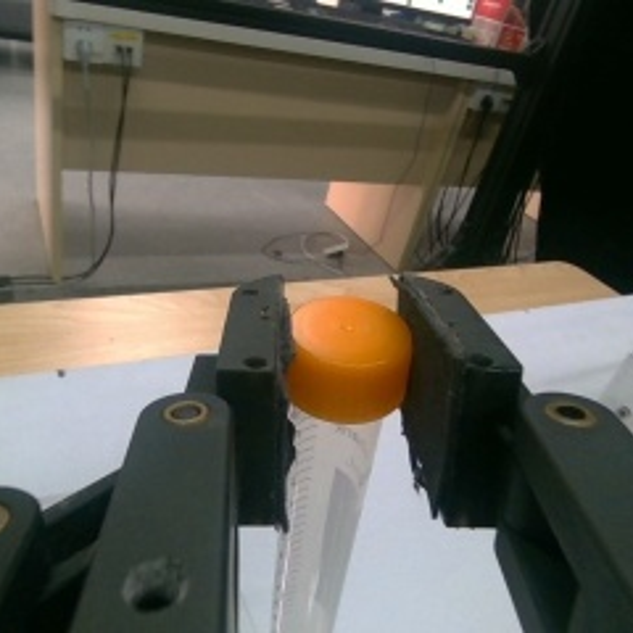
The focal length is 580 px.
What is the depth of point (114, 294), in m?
1.621
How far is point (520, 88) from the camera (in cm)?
139.9
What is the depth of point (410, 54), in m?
1.470
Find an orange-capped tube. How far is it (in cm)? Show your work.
Location: (346, 362)
Endpoints: (294, 353), (409, 367)
Size in pixels = sqrt((409 - 294)^2 + (367 - 353)^2) = 116 px
Physical size ≈ 1.9 cm
Distance from the camera = focal length * physical size / size in pixels = 580 * 1.9 / 116 = 9.5 cm
